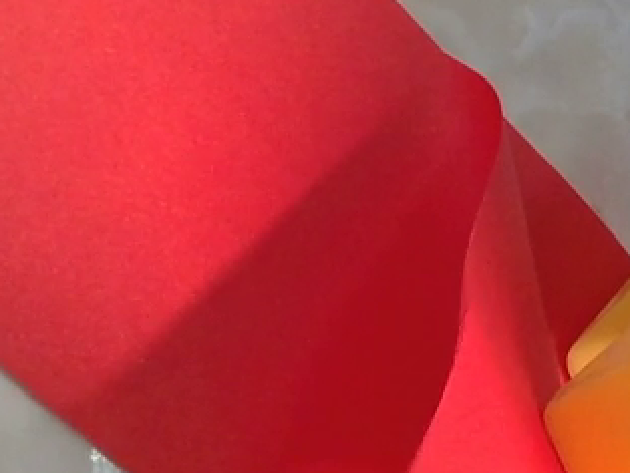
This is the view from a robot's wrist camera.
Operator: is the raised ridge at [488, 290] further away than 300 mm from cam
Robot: No
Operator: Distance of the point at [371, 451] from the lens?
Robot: 127 mm
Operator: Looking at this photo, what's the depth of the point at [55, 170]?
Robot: 122 mm
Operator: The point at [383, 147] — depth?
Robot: 144 mm
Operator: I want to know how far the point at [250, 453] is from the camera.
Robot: 120 mm
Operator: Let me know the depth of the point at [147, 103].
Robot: 130 mm
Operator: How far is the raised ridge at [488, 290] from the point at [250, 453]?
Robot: 53 mm
